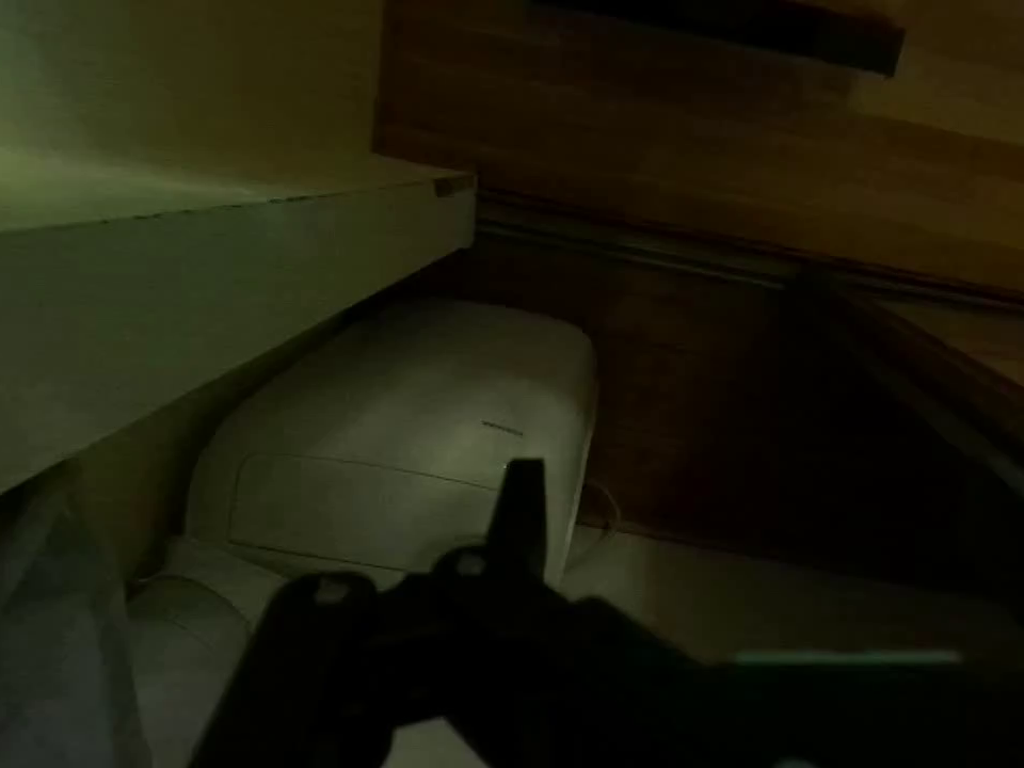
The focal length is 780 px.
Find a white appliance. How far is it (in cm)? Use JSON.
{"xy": [349, 470], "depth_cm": 85.0}
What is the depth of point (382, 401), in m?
0.923
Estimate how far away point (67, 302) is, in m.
0.315
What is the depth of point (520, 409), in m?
0.961
